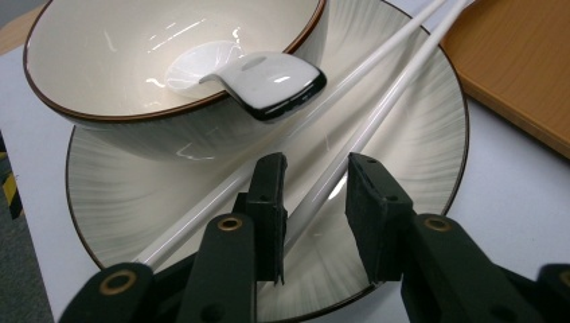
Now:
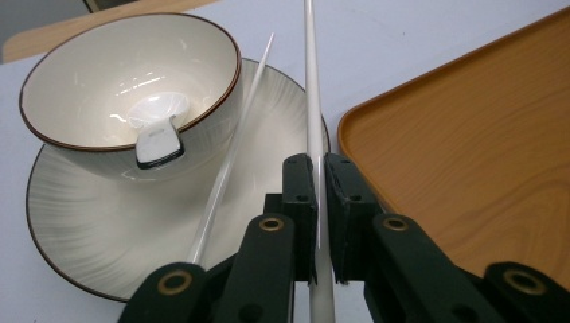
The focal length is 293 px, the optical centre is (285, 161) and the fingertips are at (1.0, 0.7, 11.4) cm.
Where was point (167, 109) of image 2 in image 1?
[214, 64]
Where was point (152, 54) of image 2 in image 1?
out of view
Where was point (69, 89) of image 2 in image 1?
[85, 47]
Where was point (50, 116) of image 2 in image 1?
[66, 82]
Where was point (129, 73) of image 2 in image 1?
[160, 20]
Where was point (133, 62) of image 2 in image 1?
[162, 5]
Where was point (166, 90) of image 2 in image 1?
[210, 40]
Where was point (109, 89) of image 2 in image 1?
[138, 45]
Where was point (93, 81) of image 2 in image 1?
[114, 35]
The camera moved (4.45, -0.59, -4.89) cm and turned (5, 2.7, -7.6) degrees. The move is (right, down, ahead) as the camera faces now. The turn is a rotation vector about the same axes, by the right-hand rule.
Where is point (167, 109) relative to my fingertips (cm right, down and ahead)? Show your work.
In image 1: (214, 64)
Lens distortion: small
Corrected for the turn = (214, 64) rotated by (-5, -2.7, 7.6) degrees = (213, 81)
Disparity in x = 213 - 167 = 46 px
Pixels from centre = 213 - 285 = -72 px
Depth = (focal length · move right - pixels from centre · move ahead) / disparity = (293 · 4.45 - (-72) · (-4.89)) / 46 = (1303.85 - 352.08) / 46 = 951.77 / 46 = 20.7 cm
Right of the camera = (x - centre x) · depth / focal length = (167 - 285) · 20.7 / 293 = -8.3 cm
Down from the camera = (y - centre y) · depth / focal length = (109 - 161) · 20.7 / 293 = -3.7 cm
Offset = (right, down, depth) - fingertips = (-8.3, -3.7, 20.7) - (1.0, 0.7, 11.4) = (-9.3, -4.4, 9.3) cm
Between the fingers? no
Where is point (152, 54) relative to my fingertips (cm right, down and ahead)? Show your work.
In image 1: out of view, so can't triangulate
Depth by eye ≈ 19.5 cm
Right of the camera = (x - centre x) · depth / focal length = (152 - 285) · 19.5 / 293 = -8.9 cm
Down from the camera = (y - centre y) · depth / focal length = (54 - 161) · 19.5 / 293 = -7.1 cm
Offset = (right, down, depth) - fingertips = (-8.9, -7.1, 19.5) - (1.0, 0.7, 11.4) = (-9.9, -7.8, 8.1) cm
Between the fingers? no
